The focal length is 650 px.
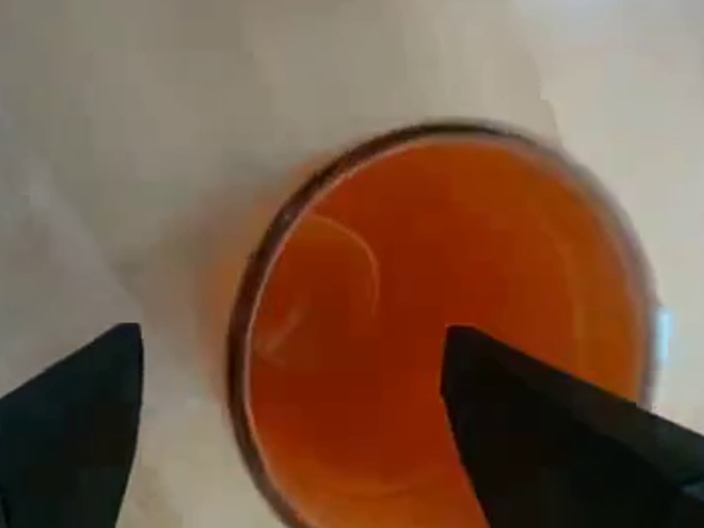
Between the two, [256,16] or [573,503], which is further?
[256,16]

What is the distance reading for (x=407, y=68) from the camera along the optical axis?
8.20 inches

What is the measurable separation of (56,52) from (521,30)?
0.147m

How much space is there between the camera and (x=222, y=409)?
0.661 feet

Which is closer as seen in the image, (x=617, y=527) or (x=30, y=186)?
(x=617, y=527)

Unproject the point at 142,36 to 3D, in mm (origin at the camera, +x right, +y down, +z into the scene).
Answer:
(-60, -65, 177)

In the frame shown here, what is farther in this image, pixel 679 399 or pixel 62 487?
pixel 679 399

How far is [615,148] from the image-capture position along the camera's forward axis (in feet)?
0.792

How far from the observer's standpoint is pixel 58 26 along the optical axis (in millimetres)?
168

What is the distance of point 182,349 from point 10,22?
0.346 feet

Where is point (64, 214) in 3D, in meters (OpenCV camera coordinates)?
(-0.082, -0.014, 0.175)

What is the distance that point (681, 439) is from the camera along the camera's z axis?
0.246 feet

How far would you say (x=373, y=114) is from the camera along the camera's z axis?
0.206 meters

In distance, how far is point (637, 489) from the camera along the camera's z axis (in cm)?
6.8

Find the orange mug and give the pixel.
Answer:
(443,341)

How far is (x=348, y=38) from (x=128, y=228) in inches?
3.48

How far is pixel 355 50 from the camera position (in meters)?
0.201

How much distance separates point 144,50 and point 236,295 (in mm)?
77
